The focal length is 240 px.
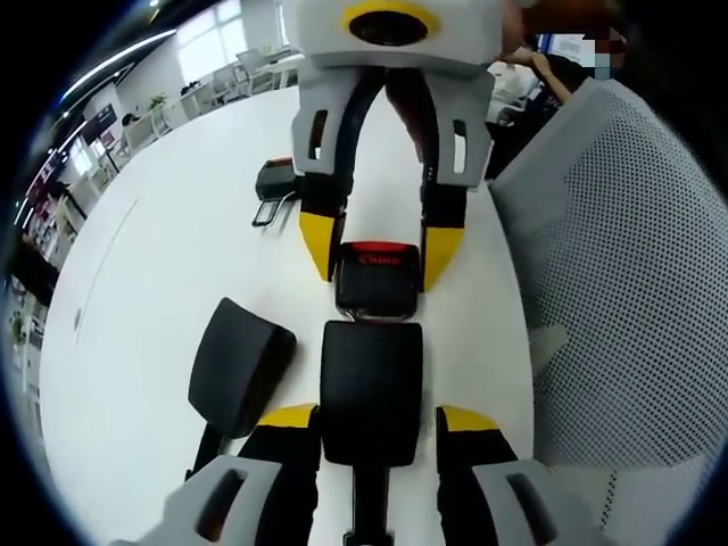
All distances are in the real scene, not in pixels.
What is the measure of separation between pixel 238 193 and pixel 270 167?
5.1 centimetres

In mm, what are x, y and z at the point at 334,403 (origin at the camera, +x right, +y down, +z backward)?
(-20, 55, -109)

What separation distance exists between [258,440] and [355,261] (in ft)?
0.37

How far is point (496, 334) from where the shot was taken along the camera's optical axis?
15.2 centimetres

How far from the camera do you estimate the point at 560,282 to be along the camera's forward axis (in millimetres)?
157

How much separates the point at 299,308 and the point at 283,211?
101 millimetres

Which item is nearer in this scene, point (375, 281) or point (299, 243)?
point (375, 281)

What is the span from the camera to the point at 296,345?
14.9cm

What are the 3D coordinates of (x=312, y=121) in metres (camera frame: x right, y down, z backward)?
(-0.035, -0.093, -0.106)

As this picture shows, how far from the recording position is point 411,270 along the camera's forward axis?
0.14m

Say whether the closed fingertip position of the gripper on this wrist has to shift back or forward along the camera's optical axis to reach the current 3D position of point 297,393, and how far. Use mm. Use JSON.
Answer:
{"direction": "forward", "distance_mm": 21}

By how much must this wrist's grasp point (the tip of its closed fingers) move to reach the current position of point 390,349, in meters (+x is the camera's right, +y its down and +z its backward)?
(0.004, -0.029, -0.002)

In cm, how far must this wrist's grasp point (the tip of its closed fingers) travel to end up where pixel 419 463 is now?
5.0

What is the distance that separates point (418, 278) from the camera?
0.15 m

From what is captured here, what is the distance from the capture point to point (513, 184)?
7.99 inches

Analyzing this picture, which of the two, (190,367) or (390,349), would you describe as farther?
(190,367)

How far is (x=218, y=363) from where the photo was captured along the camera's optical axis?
11.4cm

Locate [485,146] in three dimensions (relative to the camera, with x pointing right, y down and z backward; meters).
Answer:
(0.055, -0.072, -0.097)

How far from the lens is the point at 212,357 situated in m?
0.12

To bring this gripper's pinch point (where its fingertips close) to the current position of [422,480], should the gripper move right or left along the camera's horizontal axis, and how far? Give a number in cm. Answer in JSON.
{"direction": "right", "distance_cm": 2.5}

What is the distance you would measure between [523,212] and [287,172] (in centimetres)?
23.1

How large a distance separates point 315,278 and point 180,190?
0.904 feet

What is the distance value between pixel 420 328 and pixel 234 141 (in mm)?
394

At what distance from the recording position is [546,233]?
0.17m

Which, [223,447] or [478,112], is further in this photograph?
[223,447]

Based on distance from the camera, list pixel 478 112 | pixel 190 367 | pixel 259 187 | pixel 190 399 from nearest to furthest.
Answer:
pixel 478 112 → pixel 190 399 → pixel 190 367 → pixel 259 187

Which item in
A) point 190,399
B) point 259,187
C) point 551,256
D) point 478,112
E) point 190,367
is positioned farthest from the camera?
point 259,187
